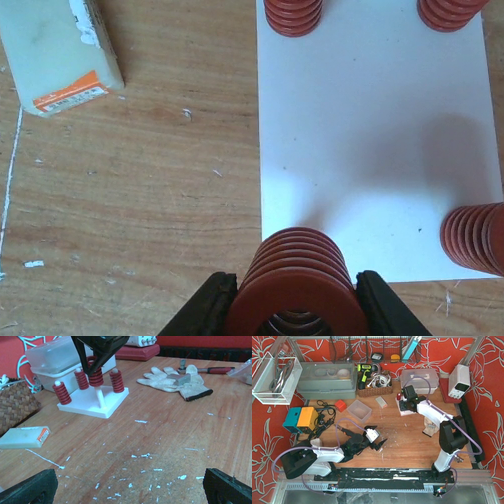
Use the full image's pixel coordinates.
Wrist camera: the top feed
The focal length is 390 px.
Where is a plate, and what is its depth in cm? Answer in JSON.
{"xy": [377, 148], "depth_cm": 19.5}
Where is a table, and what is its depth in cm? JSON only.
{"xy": [127, 218], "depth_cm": 20.3}
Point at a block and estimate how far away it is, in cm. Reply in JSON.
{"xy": [47, 13], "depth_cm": 20.1}
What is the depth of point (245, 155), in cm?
20.9
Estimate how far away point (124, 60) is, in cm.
21.7
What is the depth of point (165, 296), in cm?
19.7
